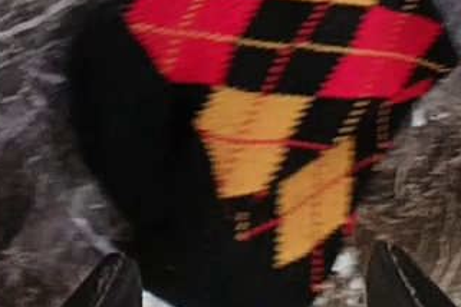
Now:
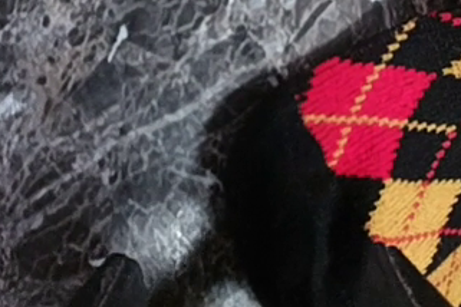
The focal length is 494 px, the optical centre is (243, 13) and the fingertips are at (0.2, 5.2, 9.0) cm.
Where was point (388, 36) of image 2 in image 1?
out of view
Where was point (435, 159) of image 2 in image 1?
[270, 74]
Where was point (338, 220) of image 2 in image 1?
[172, 119]
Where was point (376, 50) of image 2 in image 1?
out of view
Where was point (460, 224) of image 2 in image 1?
[309, 138]
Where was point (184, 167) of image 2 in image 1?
[35, 66]
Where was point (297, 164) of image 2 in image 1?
[128, 63]
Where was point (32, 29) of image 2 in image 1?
out of view
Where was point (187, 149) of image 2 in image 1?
[38, 52]
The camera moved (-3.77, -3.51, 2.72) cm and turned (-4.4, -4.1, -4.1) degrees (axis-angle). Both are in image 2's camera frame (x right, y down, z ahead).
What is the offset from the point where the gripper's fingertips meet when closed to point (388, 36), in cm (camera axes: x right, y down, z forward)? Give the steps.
In image 1: out of view, so can't triangulate
Depth by eye ~ 13.3 cm
Right of the camera = (x - centre x) * depth / focal length = (388 - 243) * 13.3 / 494 = 3.9 cm
Down from the camera = (y - centre y) * depth / focal length = (36 - 13) * 13.3 / 494 = 0.6 cm
Offset = (right, down, depth) - fingertips = (3.9, 0.6, 13.3) - (0.2, 5.2, 9.0) = (3.7, -4.6, 4.3) cm
Would the fingertips close on that exact spot? no
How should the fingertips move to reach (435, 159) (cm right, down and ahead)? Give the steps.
In image 1: (270, 74)
Lens distortion: too large to triangulate
Depth by eye ~ 13.5 cm
Right of the camera ~ 5.7 cm
Down from the camera ~ 4.4 cm
Offset = (right, down, depth) - fingertips = (5.7, 4.4, 13.5) - (0.2, 5.2, 9.0) = (5.5, -0.8, 4.5) cm
Would the fingertips close on that exact spot? no
